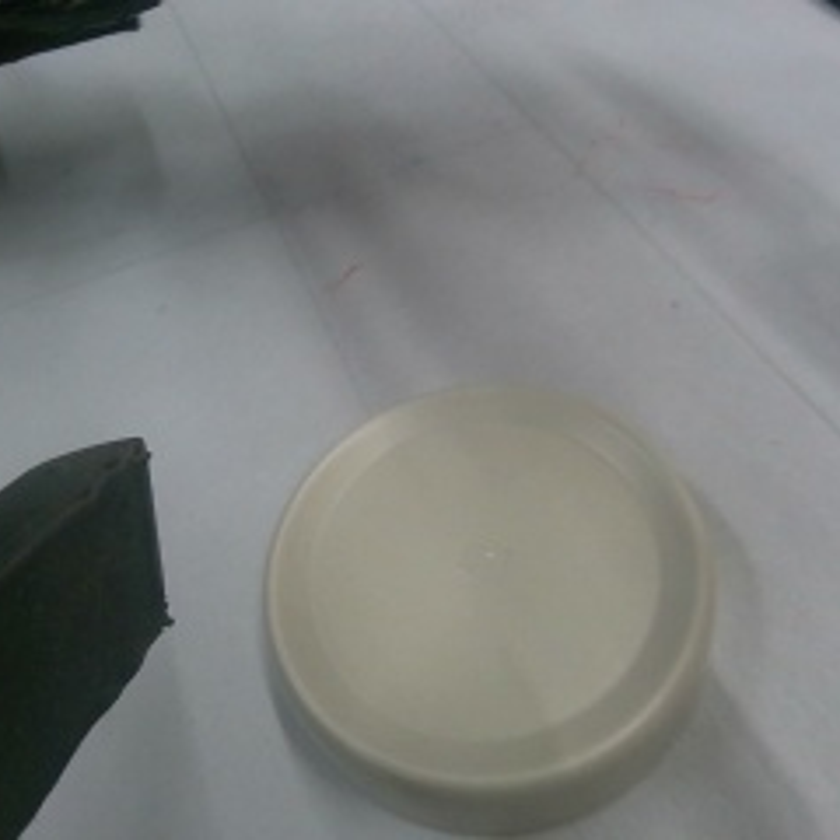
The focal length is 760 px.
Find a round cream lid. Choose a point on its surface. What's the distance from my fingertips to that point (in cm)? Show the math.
Where the fingertips would meet: pixel (524, 463), depth ≈ 11.2 cm
Round cream lid: pixel (491, 596), depth ≈ 13.4 cm
Ahead = object depth − fingertip depth = 13.4 − 11.2 = 2.2 cm
Right of the fingertips ≈ -0.4 cm
Down from the fingertips ≈ 2.5 cm
Distance = √(ahead² + right² + down²) = √(2.2² + (-0.4)² + 2.5²) = 3.4 cm
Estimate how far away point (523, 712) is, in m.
0.121
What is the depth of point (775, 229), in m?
0.213
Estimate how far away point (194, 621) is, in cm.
15.7
